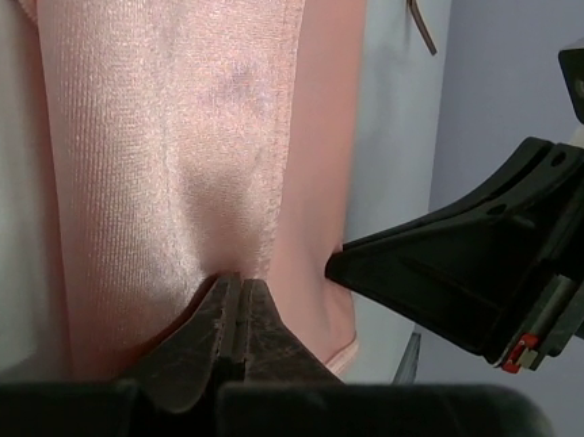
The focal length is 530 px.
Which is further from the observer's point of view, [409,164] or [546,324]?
[409,164]

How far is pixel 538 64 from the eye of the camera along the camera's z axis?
67.4 cm

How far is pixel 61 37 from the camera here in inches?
3.14

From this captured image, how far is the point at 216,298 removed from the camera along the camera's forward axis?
0.12 meters

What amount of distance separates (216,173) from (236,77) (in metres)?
0.03

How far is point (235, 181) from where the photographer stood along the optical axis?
0.459 ft

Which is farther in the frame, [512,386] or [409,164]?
[512,386]

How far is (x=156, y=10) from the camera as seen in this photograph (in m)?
0.10

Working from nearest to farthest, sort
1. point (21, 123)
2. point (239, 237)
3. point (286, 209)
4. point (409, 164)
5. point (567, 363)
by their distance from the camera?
1. point (21, 123)
2. point (239, 237)
3. point (286, 209)
4. point (409, 164)
5. point (567, 363)

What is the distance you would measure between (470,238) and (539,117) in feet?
1.72

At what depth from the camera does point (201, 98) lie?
0.406ft

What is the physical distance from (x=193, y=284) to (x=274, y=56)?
0.235 ft

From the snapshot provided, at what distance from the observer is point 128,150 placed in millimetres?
94

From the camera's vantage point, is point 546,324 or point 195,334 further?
point 546,324

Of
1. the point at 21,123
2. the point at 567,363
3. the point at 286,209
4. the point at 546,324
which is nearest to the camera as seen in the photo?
the point at 21,123

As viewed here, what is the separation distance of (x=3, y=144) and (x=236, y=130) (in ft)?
0.23

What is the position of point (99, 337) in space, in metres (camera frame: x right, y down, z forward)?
(-0.037, 0.023, 0.098)

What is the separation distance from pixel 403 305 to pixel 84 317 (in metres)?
0.17

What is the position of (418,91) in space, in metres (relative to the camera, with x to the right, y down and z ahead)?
(0.112, -0.114, 0.482)

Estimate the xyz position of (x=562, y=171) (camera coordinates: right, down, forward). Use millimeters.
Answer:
(115, -20, 230)

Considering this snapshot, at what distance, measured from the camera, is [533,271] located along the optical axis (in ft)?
0.75

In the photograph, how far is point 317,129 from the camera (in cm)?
20.2

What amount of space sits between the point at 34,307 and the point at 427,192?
24.90 inches
